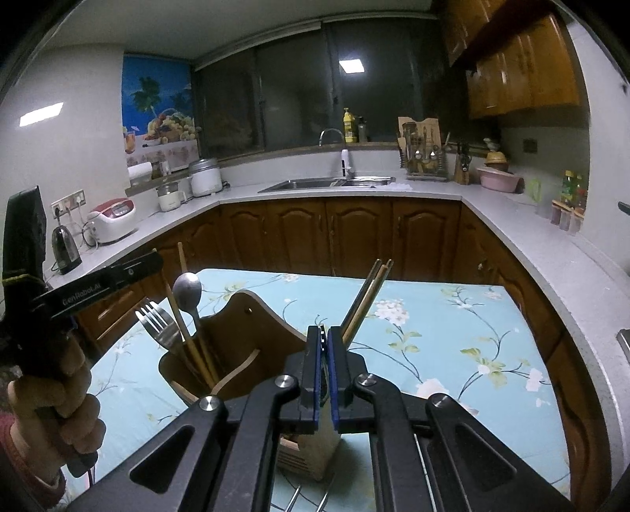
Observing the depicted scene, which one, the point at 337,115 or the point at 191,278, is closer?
the point at 191,278

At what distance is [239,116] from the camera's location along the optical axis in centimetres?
162.7

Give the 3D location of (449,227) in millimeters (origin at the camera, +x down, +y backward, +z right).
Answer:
(-200, -1035, 625)

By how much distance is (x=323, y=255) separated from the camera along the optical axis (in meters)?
1.300

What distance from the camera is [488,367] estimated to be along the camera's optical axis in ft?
0.830

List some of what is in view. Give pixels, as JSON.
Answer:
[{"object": "slippery thin utensil handle", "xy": [324, 347]}]

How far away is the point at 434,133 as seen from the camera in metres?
1.163

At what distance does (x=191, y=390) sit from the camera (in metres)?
0.178

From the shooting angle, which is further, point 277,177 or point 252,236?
point 277,177

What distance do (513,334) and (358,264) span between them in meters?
0.986

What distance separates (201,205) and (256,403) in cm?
146.3

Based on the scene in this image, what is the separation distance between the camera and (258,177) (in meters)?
1.754

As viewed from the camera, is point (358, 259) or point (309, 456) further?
point (358, 259)

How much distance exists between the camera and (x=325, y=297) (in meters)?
0.444

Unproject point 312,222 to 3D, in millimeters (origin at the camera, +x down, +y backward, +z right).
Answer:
(-241, -1237, -37)

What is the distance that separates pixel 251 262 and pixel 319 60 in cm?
157.4

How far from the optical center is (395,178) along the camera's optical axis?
135.6 centimetres

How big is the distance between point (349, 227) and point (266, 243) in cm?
50.0
